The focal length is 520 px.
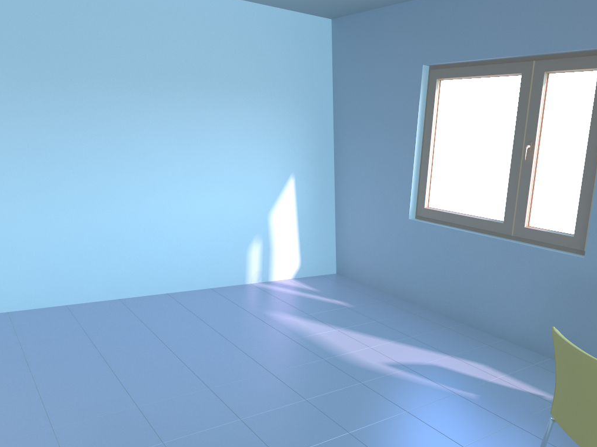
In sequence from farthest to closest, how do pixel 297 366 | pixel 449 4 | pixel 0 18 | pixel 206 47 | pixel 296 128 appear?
pixel 296 128
pixel 206 47
pixel 449 4
pixel 0 18
pixel 297 366

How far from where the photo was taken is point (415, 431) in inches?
98.7

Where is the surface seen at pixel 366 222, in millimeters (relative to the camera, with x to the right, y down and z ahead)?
(632, -6, 4869)

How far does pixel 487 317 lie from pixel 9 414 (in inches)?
121

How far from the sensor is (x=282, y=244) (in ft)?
16.1

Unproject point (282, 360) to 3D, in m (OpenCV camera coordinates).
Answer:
(-0.10, 0.84, 3.20)

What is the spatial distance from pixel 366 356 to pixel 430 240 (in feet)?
4.32

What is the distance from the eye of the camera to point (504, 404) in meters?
2.81

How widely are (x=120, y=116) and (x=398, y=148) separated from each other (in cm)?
228

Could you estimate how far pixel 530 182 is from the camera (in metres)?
3.56

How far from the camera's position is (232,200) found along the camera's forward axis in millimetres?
4580

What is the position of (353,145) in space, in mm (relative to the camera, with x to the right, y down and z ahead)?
(525, -743, 4952)

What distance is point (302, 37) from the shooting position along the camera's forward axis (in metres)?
4.93

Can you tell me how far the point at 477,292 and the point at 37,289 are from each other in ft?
10.7

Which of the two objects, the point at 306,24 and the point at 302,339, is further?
the point at 306,24

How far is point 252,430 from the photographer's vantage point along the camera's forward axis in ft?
8.01

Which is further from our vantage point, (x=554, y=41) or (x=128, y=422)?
(x=554, y=41)

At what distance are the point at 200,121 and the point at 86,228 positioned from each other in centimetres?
126

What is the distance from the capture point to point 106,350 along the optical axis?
321 centimetres

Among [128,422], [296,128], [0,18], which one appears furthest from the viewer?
[296,128]

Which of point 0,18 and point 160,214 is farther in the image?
point 160,214

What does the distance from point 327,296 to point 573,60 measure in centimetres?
255

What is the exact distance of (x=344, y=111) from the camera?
504 cm
